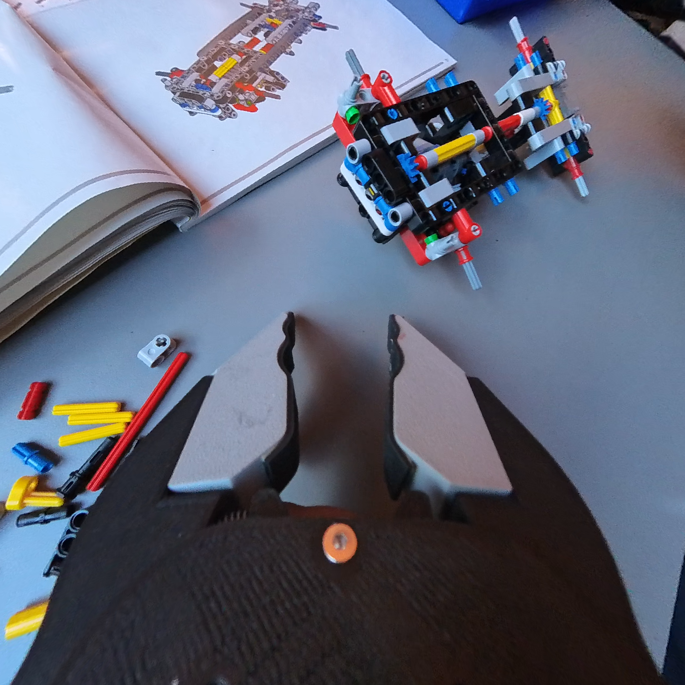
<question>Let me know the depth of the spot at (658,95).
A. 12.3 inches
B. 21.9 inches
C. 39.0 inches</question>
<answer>A. 12.3 inches</answer>
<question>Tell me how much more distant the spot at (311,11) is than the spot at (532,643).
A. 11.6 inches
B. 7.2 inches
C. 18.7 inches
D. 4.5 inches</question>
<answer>B. 7.2 inches</answer>
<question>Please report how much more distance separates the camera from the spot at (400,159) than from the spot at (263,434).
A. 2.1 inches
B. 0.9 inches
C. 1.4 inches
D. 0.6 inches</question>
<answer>A. 2.1 inches</answer>
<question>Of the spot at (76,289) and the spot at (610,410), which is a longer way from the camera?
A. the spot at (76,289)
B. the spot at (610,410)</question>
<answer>B. the spot at (610,410)</answer>
